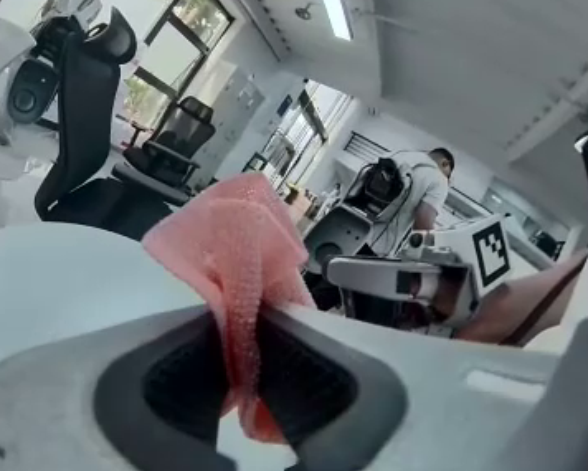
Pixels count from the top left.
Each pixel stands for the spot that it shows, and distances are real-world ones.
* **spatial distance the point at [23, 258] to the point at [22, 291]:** 5.7 cm.
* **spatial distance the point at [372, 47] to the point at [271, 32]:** 173.0 cm.
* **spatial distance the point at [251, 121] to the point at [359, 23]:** 235.1 cm.
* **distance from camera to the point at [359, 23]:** 208.0 cm.
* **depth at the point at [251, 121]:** 388.9 cm.
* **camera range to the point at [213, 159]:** 340.2 cm.
